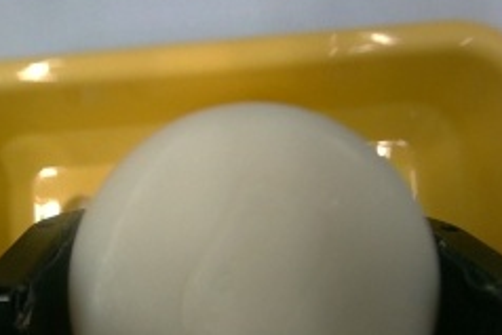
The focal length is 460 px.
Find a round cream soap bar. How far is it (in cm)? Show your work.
Location: (254, 279)
Endpoints: (70, 288), (437, 288)
Span in pixels = 437 - 70 = 367 px
Actual span ~ 5.5 cm
Depth = focal length * actual span / span in pixels = 460 * 5.5 / 367 = 6.9 cm
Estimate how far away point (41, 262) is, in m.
0.071
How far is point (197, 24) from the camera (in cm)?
12.7
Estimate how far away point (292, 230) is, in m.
0.065
